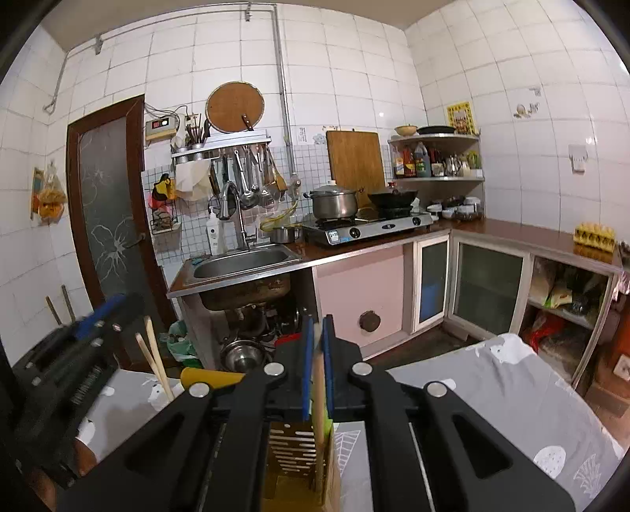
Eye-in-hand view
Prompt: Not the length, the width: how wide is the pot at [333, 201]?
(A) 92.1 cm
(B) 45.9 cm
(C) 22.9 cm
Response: C

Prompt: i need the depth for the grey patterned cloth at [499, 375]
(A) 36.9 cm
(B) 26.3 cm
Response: B

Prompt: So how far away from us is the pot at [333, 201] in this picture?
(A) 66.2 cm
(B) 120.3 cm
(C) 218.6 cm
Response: B

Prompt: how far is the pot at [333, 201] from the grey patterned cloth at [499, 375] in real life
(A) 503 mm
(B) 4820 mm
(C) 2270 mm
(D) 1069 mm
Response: D

